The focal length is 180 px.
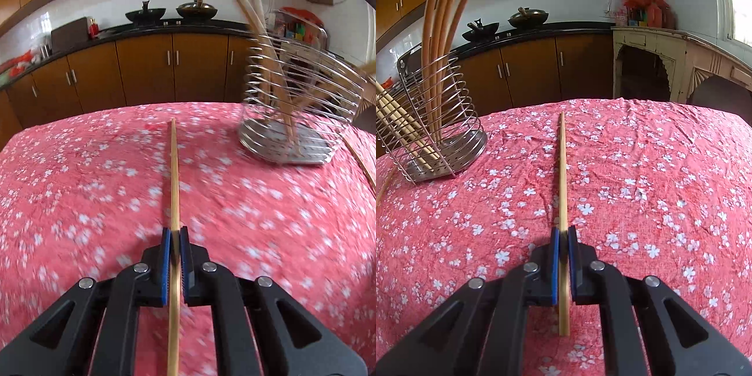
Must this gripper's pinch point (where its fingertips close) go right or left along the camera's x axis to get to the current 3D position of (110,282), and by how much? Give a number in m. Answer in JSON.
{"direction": "left", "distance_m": 0.027}

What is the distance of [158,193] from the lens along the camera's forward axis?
152mm

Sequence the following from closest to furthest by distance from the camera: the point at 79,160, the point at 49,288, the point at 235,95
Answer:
the point at 49,288 → the point at 79,160 → the point at 235,95

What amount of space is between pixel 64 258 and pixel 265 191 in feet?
0.604

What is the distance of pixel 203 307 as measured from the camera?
0.096 meters

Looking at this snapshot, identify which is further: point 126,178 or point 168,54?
point 168,54

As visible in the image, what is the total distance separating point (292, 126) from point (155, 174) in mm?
147

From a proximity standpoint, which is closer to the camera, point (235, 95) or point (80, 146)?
point (80, 146)

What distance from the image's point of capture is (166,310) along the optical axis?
9.4 centimetres

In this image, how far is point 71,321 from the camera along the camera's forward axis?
1.56 inches

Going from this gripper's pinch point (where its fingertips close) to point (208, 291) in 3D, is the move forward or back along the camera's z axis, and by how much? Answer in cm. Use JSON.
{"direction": "back", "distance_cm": 6.2}

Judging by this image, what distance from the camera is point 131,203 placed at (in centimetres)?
14.5

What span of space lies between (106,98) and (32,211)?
128.3cm

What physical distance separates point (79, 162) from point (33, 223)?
88 millimetres

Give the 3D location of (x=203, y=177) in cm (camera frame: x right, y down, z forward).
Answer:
(1.4, -1.0, 16.5)

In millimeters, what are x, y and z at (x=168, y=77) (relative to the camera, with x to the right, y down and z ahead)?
(-127, -764, 1062)

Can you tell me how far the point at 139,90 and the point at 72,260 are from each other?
50.65 inches

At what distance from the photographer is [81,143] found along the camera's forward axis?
7.79 inches

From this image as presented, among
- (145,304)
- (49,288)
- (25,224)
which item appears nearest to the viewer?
(145,304)

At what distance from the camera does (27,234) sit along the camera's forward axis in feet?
0.380

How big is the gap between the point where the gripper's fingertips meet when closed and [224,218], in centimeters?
4.0

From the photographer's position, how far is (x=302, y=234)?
12.7 cm

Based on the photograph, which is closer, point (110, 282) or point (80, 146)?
point (110, 282)

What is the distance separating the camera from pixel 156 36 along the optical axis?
0.810 meters

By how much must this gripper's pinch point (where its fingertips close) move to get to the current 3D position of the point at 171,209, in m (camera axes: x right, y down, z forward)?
(-0.003, -0.018, 0.007)

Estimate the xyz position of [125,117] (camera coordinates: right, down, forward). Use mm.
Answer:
(-89, -104, 236)

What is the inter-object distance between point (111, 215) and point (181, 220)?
58 millimetres
